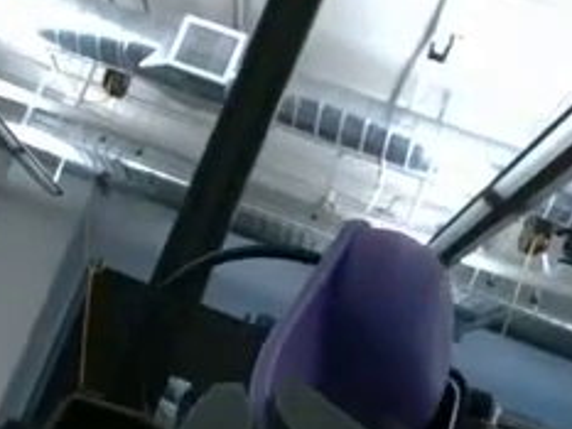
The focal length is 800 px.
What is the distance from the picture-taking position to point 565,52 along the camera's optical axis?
313.1cm

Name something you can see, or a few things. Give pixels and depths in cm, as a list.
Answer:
- bowl (376, 334): 13.0 cm

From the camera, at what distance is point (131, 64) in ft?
12.563

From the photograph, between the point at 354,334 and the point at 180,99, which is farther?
the point at 180,99

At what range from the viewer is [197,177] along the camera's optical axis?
0.582 m

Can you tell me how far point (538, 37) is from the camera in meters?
3.101

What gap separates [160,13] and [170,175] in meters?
1.186

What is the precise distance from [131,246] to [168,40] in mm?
1654

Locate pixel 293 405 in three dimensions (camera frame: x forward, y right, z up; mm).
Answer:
(96, 1, -23)

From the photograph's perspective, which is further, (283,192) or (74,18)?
(283,192)

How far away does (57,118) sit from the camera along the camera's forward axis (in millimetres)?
4602

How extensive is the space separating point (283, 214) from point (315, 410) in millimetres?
4399

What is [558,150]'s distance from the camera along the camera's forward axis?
8.019ft

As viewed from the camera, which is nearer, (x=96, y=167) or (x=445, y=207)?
(x=445, y=207)

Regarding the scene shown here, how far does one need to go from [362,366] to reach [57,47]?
4.121 meters

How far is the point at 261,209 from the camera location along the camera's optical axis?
4.485m

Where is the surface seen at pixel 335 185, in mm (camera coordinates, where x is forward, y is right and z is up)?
(4302, 239, 146)

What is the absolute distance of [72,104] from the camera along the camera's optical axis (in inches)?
173.33
